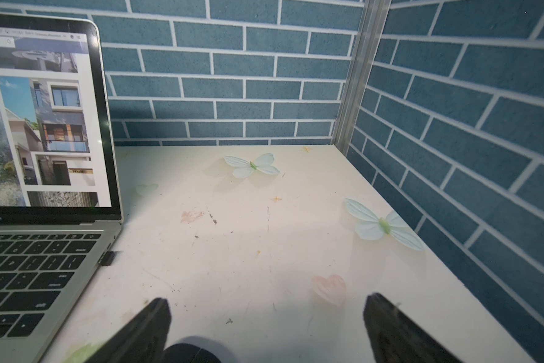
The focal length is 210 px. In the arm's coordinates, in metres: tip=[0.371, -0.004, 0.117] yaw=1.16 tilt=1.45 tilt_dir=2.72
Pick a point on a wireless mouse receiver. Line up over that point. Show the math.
Wireless mouse receiver: pixel (108, 258)
Where the gripper would land: below the picture
Error right in the picture ≈ -0.160 m
Error up in the picture ≈ 0.093 m
Picture right, in the arm's axes = (cos(yaw), sin(yaw)) = (cos(1.16), sin(1.16)) = (0.399, 0.917)
Picture up, in the arm's axes = (-sin(yaw), cos(yaw)) = (-0.917, 0.399)
Move = error right * picture right + error up * picture up = -0.160 * (0.399, 0.917) + 0.093 * (-0.917, 0.399) = (-0.149, -0.110) m
New position = tip + move = (0.371, -0.004) + (-0.149, -0.110) = (0.222, -0.114) m
Distance to move = sqrt((-0.149)^2 + (-0.110)^2) = 0.185 m
Lined up before the move (within 0.02 m)? 0.185 >= 0.02, so no
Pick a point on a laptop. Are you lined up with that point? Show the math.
Laptop: pixel (28, 282)
Where the gripper would land: below the picture
Error right in the picture ≈ -0.219 m
Error up in the picture ≈ 0.064 m
Picture right, in the arm's axes = (cos(yaw), sin(yaw)) = (cos(1.16), sin(1.16)) = (0.399, 0.917)
Picture up, in the arm's axes = (-sin(yaw), cos(yaw)) = (-0.917, 0.399)
Move = error right * picture right + error up * picture up = -0.219 * (0.399, 0.917) + 0.064 * (-0.917, 0.399) = (-0.146, -0.175) m
New position = tip + move = (0.371, -0.004) + (-0.146, -0.175) = (0.225, -0.179) m
Distance to move = sqrt((-0.146)^2 + (-0.175)^2) = 0.228 m
Lined up (within 0.02 m)? 0.228 >= 0.02, so no
